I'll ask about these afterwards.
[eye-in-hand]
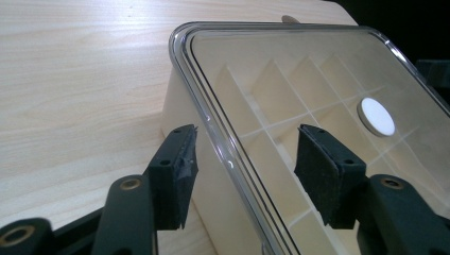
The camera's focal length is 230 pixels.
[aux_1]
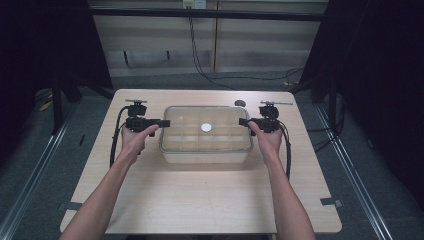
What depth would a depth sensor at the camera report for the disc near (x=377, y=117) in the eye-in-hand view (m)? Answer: Approximately 0.187 m
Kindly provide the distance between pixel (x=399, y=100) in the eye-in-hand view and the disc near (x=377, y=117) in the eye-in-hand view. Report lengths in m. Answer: Approximately 0.123 m
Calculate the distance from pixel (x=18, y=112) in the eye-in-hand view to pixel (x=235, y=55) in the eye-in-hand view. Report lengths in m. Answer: Approximately 0.159 m
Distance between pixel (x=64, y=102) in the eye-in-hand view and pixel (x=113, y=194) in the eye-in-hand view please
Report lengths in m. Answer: Approximately 0.144 m
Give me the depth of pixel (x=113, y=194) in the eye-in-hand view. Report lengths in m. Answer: Approximately 0.064 m
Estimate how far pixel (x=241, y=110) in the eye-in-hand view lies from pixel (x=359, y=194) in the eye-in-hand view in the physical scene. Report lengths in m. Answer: Approximately 0.123 m
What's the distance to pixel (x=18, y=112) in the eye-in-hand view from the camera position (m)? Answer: Approximately 0.155 m
